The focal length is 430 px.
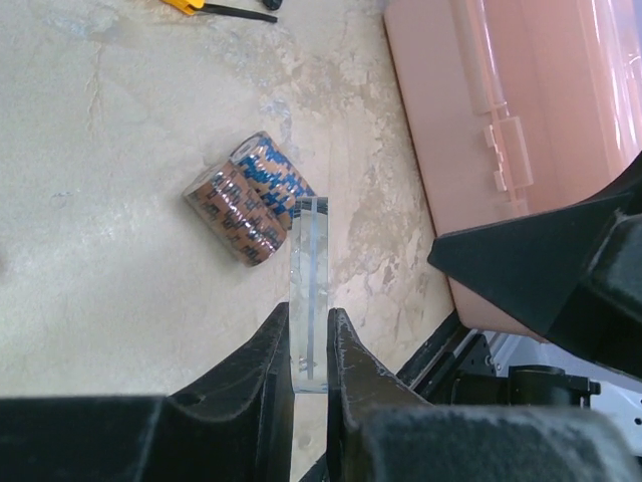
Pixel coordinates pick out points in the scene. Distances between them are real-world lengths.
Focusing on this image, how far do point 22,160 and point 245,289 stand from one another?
0.527 feet

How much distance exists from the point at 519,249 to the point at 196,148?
9.28 inches

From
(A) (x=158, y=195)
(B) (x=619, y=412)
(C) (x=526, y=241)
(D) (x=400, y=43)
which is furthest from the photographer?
(D) (x=400, y=43)

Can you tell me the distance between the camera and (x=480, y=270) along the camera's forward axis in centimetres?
16.0

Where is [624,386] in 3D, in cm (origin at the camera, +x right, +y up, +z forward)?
(30.4, -14.5, 41.8)

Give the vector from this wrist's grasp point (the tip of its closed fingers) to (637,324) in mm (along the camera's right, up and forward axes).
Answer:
(122, -7, 10)

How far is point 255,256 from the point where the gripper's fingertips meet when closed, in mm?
161

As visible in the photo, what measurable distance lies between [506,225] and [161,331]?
0.221 m

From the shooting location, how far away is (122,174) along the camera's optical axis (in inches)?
10.89

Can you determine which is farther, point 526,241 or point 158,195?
point 158,195

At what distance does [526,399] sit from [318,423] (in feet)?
0.678

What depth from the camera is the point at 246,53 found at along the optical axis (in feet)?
1.170

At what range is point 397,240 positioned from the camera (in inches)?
18.64

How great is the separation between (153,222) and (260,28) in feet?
0.646

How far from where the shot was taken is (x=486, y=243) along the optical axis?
0.525 ft

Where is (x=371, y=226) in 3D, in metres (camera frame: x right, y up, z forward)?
(0.053, 0.015, 0.446)

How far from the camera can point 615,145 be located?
0.378 metres

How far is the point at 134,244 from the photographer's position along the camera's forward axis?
0.909 feet

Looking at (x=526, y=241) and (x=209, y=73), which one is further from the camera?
(x=209, y=73)

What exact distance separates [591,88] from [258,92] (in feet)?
0.970

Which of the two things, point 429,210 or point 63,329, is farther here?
point 429,210

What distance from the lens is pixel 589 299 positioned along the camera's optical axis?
0.534 ft

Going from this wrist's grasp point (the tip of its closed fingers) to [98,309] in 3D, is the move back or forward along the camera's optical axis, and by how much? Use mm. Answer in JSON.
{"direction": "forward", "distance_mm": 109}

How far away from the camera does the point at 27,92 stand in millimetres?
245

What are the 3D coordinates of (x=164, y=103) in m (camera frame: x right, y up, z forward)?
(-0.108, 0.094, 0.301)

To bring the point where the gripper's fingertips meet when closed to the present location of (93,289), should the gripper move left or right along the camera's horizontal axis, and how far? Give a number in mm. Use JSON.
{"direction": "left", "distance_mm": 131}

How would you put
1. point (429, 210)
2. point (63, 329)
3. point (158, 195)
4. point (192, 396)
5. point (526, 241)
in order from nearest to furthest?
point (192, 396) → point (526, 241) → point (63, 329) → point (158, 195) → point (429, 210)
